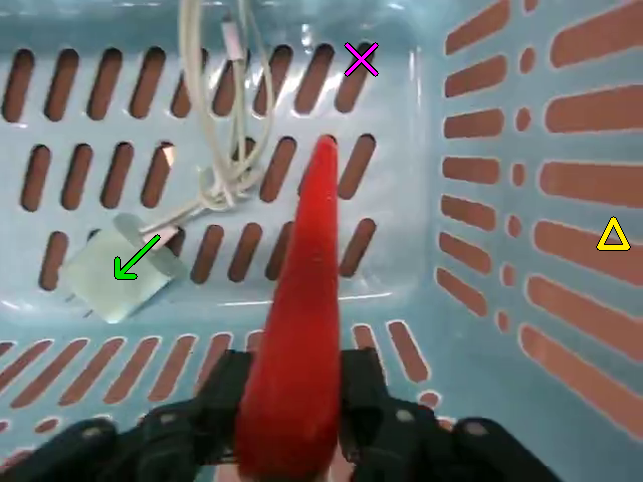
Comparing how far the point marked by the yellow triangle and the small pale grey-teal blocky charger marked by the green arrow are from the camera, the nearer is the point marked by the yellow triangle.
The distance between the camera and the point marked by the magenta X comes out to 20 centimetres.
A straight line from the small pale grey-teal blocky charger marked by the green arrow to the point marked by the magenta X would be 17 centimetres long.
